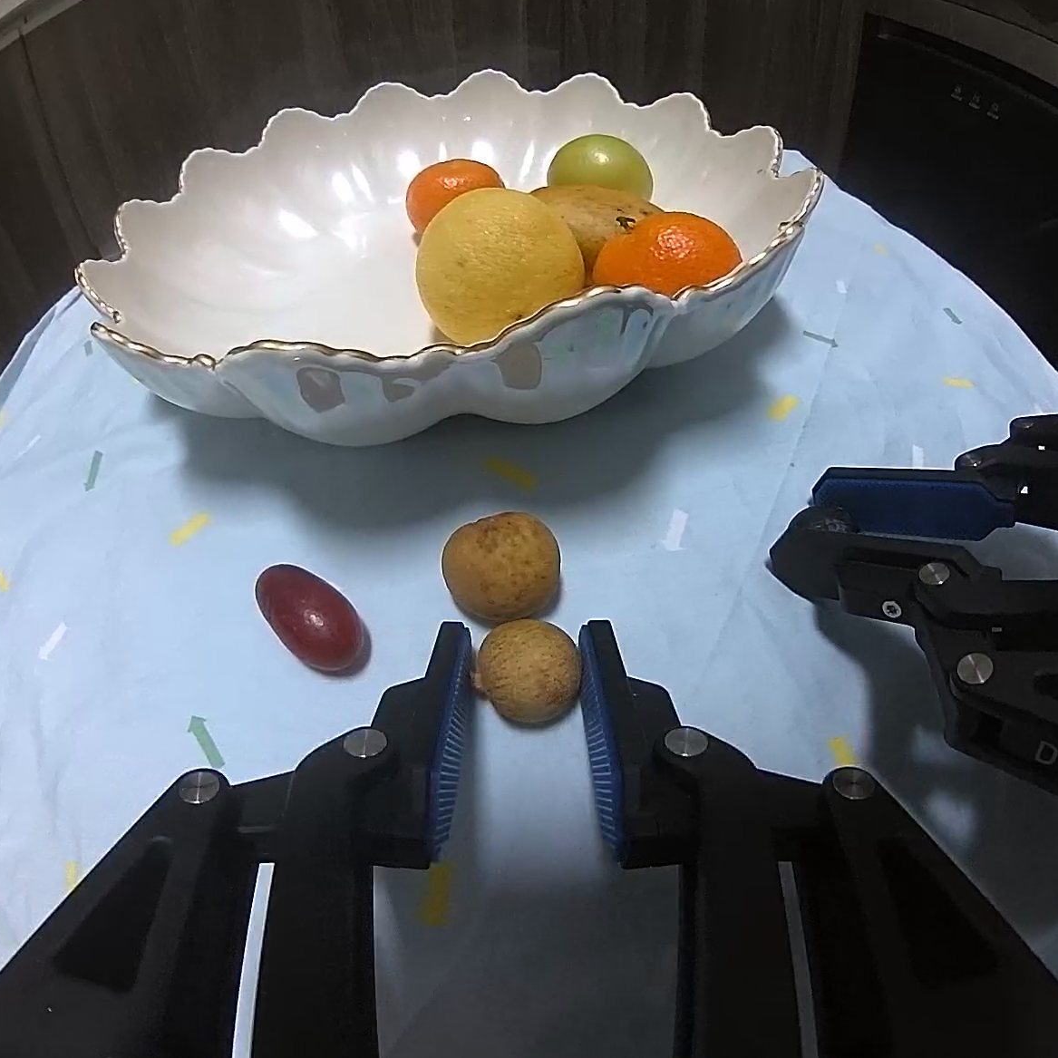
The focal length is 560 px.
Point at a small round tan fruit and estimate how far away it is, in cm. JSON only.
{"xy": [528, 664], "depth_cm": 10.7}
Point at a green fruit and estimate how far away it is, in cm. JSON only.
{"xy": [603, 161], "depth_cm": 20.8}
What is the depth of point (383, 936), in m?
0.086
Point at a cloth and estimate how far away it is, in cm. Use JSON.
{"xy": [79, 611], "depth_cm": 13.0}
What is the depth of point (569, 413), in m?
0.139
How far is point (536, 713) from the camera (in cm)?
10.9
